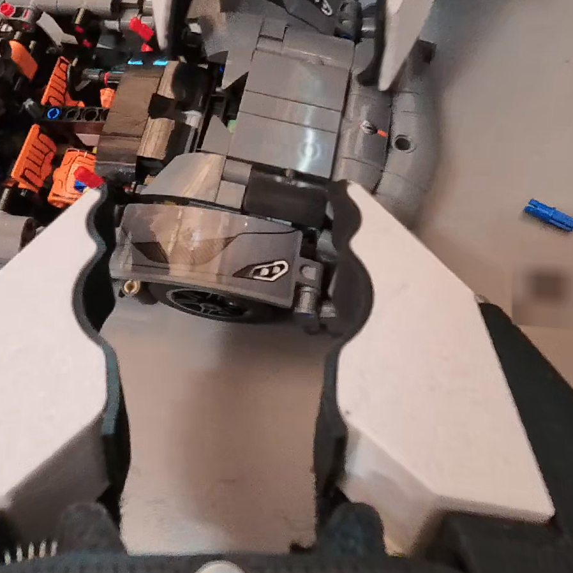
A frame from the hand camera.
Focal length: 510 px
[INFO] 3D dist the surface at 460,318 to the surface at 496,424 (cm): 2.1
[INFO] depth reading for the surface at 496,424 (cm): 7.6
[INFO] extra camera distance the surface at 518,208 compared to the surface at 2,236 (cm): 3.6
[INFO] the surface at 298,544 camera range (cm): 16.7
